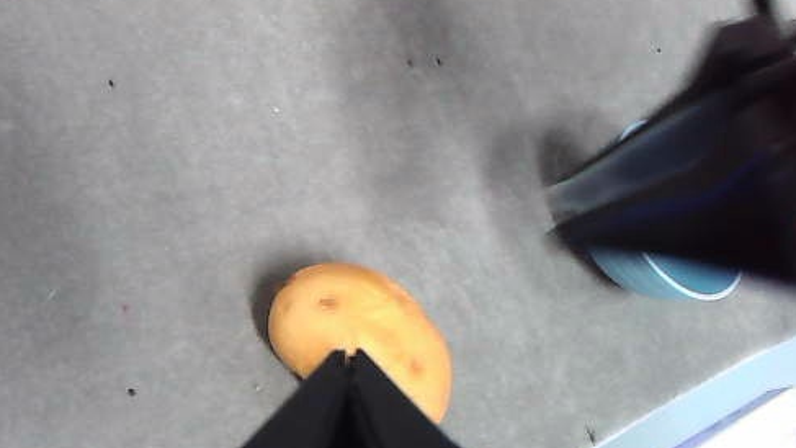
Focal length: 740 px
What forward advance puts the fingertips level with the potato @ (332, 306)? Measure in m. Around 0.193 m forward.
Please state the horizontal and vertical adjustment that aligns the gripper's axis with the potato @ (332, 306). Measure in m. Shift 0.008 m left and 0.079 m down.
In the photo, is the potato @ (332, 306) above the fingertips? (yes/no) Yes.
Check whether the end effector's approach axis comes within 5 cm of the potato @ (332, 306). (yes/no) no
